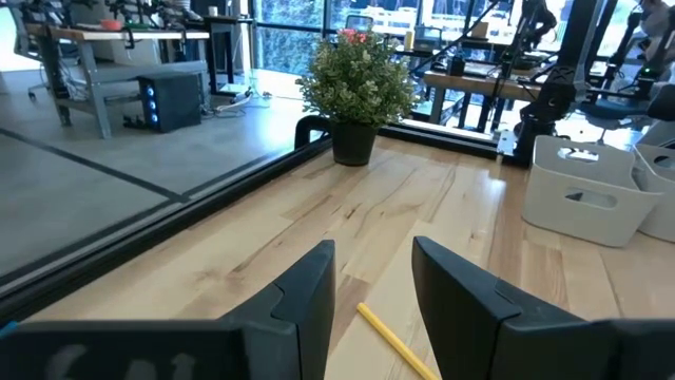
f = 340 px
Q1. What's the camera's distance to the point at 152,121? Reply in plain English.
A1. Its depth is about 346cm.

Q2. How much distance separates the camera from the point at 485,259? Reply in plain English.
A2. That's 39cm.

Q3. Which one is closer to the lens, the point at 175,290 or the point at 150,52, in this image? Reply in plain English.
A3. The nearer one is the point at 175,290.

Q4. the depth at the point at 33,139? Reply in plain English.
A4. Around 307cm.

